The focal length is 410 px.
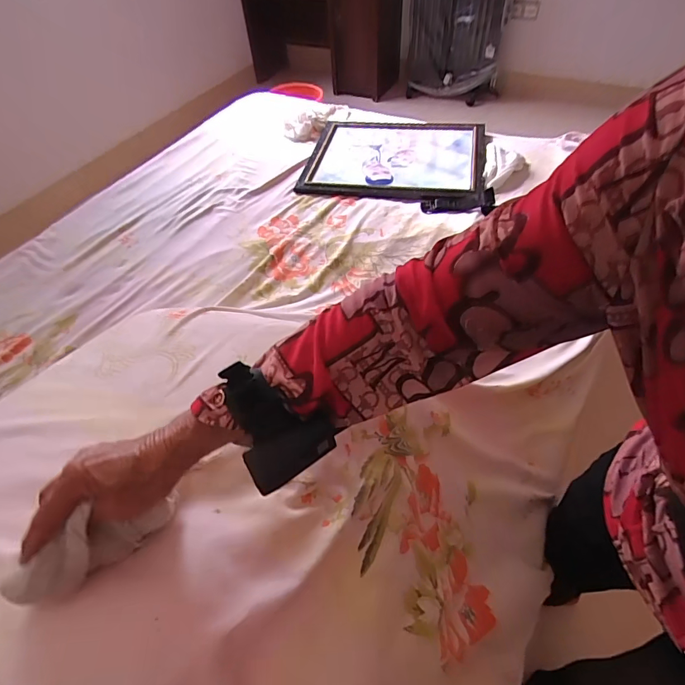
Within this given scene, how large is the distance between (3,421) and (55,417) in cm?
8.2

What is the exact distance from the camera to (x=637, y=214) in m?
0.189

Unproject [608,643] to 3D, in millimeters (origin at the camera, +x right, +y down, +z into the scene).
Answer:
(425, 481, 626)

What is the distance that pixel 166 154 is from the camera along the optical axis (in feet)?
5.292

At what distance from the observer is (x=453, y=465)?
1.942 ft

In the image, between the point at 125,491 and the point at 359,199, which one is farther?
the point at 359,199

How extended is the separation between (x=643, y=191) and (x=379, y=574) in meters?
0.400

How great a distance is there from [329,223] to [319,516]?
103.1 centimetres

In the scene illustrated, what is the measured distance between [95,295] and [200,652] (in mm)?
1049

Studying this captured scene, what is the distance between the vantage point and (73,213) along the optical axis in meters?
1.429

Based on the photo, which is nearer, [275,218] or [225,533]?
[225,533]

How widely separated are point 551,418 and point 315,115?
150.3 centimetres

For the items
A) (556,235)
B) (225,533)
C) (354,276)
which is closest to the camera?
(556,235)

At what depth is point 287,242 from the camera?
1203mm

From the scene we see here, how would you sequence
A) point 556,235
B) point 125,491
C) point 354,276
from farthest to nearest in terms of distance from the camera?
point 354,276 → point 125,491 → point 556,235

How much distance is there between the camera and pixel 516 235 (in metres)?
0.237

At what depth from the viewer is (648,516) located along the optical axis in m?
0.346

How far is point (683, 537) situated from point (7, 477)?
0.598 m

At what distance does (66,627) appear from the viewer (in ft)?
0.961

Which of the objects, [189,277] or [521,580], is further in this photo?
[189,277]

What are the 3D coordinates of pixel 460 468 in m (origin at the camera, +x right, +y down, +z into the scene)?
(0.177, 0.188, 0.605)

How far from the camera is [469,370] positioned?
0.320 m

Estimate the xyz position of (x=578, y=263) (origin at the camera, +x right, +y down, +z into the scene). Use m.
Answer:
(0.121, -0.040, 0.212)
